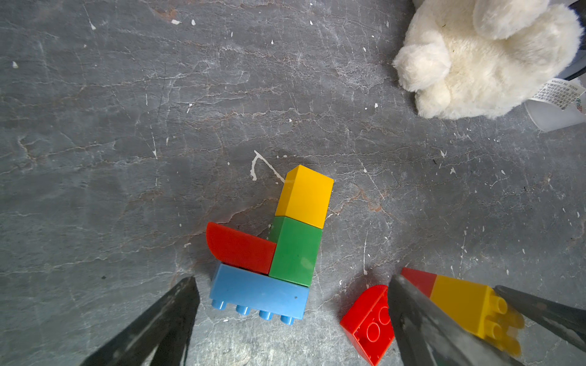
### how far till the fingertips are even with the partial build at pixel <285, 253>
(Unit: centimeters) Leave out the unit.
4.2

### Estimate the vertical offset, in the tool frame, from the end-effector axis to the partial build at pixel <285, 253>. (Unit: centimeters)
down: 2.3

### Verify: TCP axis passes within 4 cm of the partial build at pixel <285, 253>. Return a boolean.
True

